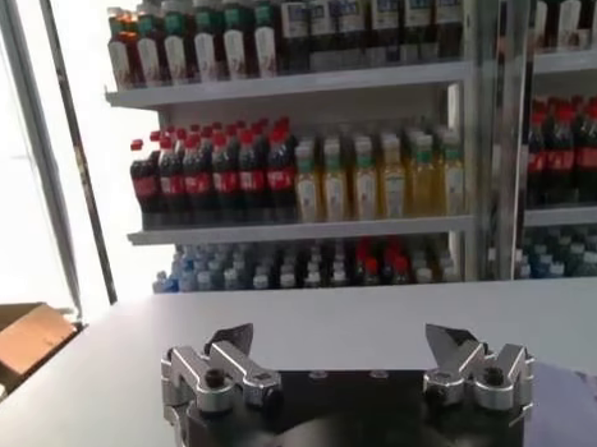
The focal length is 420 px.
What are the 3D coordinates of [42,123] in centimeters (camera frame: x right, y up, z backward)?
(-104.0, 40.8, -175.1)

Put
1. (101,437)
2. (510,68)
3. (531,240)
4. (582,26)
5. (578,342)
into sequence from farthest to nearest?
(531,240) > (582,26) > (510,68) > (578,342) > (101,437)

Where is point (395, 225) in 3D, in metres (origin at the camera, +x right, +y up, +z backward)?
(0.240, -0.005, -1.035)

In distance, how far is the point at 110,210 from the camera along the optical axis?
5.970 ft

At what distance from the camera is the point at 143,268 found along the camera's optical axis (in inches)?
74.46

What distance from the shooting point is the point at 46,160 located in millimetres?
1796

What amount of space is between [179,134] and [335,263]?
1.883 feet

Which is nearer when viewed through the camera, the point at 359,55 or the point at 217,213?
the point at 359,55

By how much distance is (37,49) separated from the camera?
1.69 meters

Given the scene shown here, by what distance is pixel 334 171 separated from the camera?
1.05 meters

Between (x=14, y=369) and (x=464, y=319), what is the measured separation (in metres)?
1.82

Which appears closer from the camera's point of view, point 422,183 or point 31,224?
point 422,183

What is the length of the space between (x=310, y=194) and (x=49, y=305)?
1644mm

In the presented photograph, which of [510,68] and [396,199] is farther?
[396,199]

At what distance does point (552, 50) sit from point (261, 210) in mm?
791

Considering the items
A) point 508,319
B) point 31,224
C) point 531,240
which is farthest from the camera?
point 31,224

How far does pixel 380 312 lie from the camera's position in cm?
47.9

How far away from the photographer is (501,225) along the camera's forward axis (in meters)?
0.92

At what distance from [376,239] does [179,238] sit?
1.820ft

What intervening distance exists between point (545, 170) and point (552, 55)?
261 mm

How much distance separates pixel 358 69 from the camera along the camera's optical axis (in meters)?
1.00

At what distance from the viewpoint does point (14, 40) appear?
1661mm

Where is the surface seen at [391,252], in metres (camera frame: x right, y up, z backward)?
(0.258, -0.079, -1.157)
